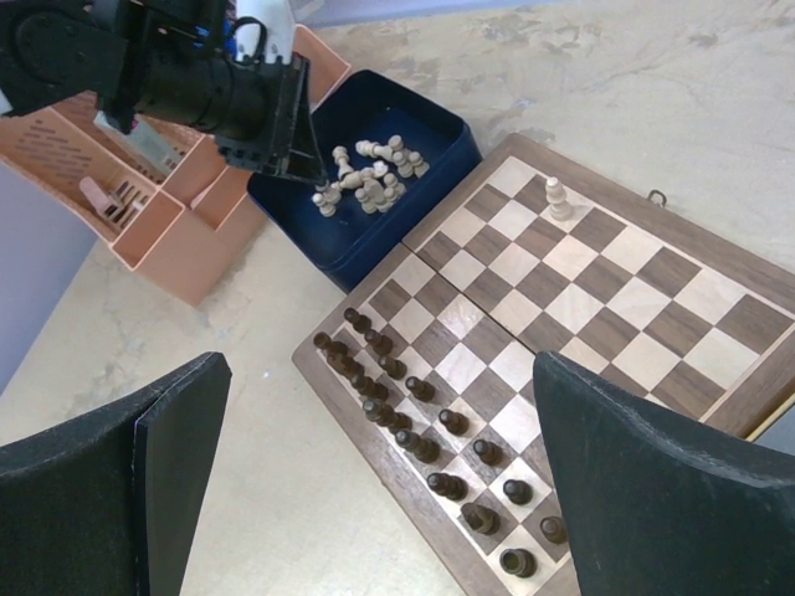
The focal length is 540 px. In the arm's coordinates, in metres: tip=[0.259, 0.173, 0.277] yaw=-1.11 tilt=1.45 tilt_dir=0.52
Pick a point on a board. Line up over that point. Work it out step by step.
Board: at (617, 288)
Spot straight below the gripper: (564, 515)
Error right in the image ≈ 0.067 m
Error up in the image ≈ 0.142 m
Image right, in the arm's axes = (cos(yaw), sin(yaw)) = (cos(-1.11), sin(-1.11)) = (0.445, -0.896)
Image up, in the arm's axes = (-sin(yaw), cos(yaw)) = (0.896, 0.445)
Move = error right * image right + error up * image up = 0.067 * (0.445, -0.896) + 0.142 * (0.896, 0.445) = (0.157, 0.003) m
New position = tip + move = (0.259, 0.173) + (0.157, 0.003) = (0.416, 0.176) m
Length of the move = sqrt(0.157^2 + 0.003^2) = 0.157 m
Lined up before moving (within 0.02 m)? 0.157 >= 0.02, so no
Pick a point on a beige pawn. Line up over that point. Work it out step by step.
Beige pawn: at (555, 191)
Spot straight below the gripper: (564, 515)
Error right in the image ≈ 0.042 m
Error up in the image ≈ 0.213 m
Image right, in the arm's axes = (cos(yaw), sin(yaw)) = (cos(-1.11), sin(-1.11)) = (0.445, -0.896)
Image up, in the arm's axes = (-sin(yaw), cos(yaw)) = (0.896, 0.445)
Move = error right * image right + error up * image up = 0.042 * (0.445, -0.896) + 0.213 * (0.896, 0.445) = (0.210, 0.057) m
New position = tip + move = (0.259, 0.173) + (0.210, 0.057) = (0.469, 0.230) m
Length of the move = sqrt(0.210^2 + 0.057^2) = 0.218 m
Lined up before moving (within 0.02 m)? 0.218 >= 0.02, so no
